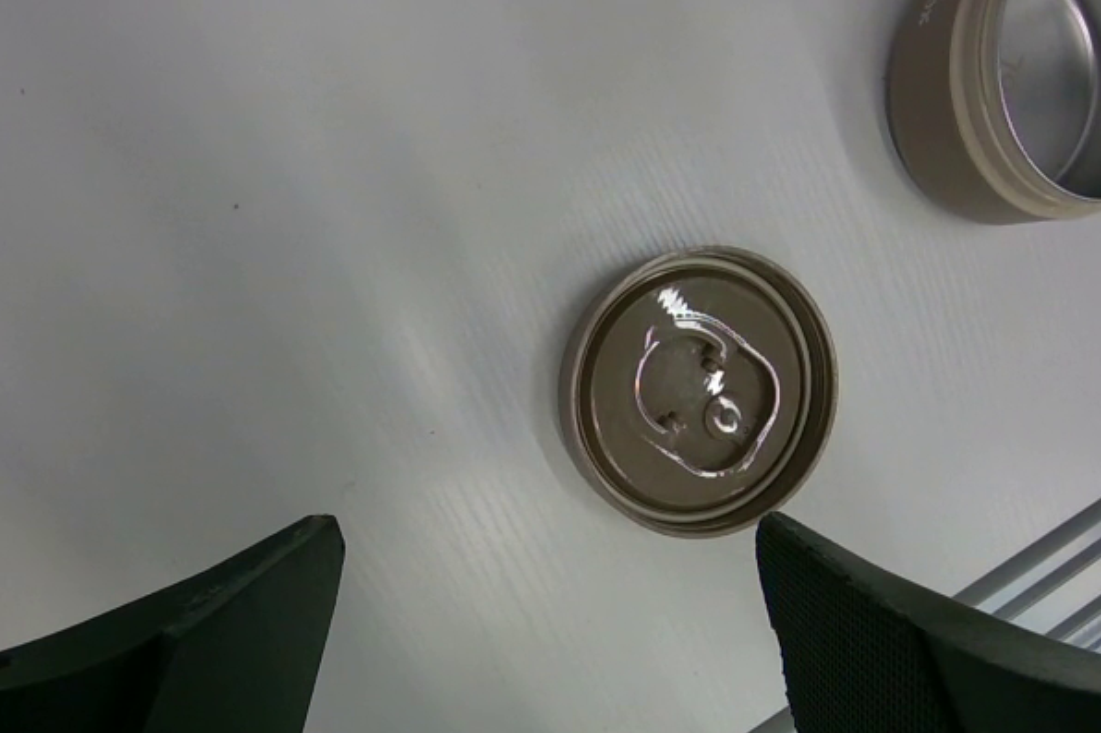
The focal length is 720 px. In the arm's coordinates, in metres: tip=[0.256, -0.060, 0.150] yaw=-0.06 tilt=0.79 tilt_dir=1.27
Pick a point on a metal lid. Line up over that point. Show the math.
Metal lid: pixel (699, 375)
Spot straight below the gripper: (465, 452)
Gap right in the image: about 0.095 m
Gap up in the image: about 0.029 m
Image right, in the arm's axes = (cos(yaw), sin(yaw)) = (cos(-0.06), sin(-0.06)) = (0.998, -0.060)
Image up, in the arm's axes = (-sin(yaw), cos(yaw)) = (0.060, 0.998)
Move = gap right * image right + gap up * image up = 0.095 * (0.998, -0.060) + 0.029 * (0.060, 0.998) = (0.097, 0.023) m
Goal = tip + move = (0.256, -0.060) + (0.097, 0.023) = (0.353, -0.037) m
Distance to move = sqrt(0.097^2 + 0.023^2) = 0.100 m
Already lined up (within 0.02 m)? 0.100 >= 0.02, so no
